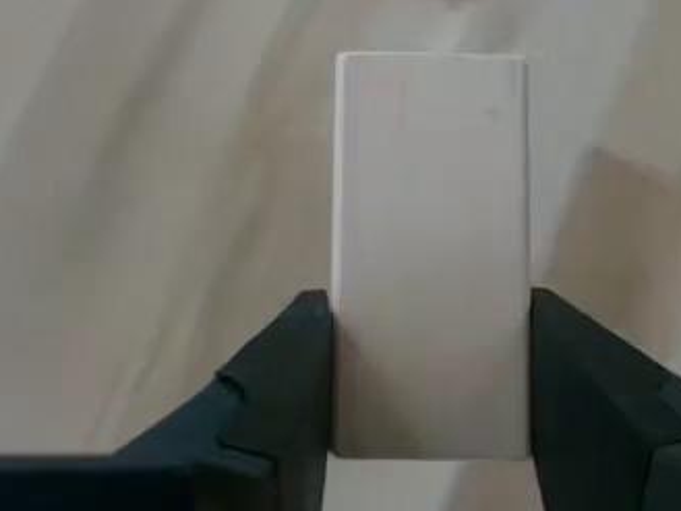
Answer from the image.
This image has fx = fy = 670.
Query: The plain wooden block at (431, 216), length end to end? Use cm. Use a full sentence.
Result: The longest visible dimension of the plain wooden block at (431, 216) is 5.8 centimeters.
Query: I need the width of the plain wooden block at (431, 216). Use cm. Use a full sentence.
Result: The real width of the plain wooden block at (431, 216) is roughly 2.8 centimeters.
